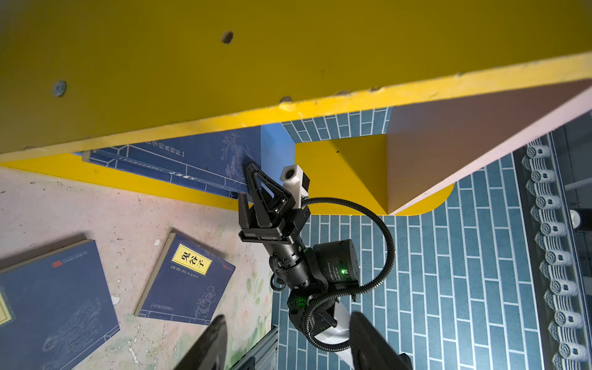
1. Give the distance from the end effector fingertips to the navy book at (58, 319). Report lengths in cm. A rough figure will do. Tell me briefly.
About 30 centimetres straight-line.
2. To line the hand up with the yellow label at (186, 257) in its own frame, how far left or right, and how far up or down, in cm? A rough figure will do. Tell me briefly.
You'd move 19 centimetres left and 18 centimetres down.
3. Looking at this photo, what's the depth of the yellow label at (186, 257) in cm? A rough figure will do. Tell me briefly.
The camera is 40 centimetres from the yellow label at (186, 257).
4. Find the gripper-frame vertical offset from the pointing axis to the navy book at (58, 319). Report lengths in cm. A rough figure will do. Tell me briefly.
Move the gripper 12 centimetres down.
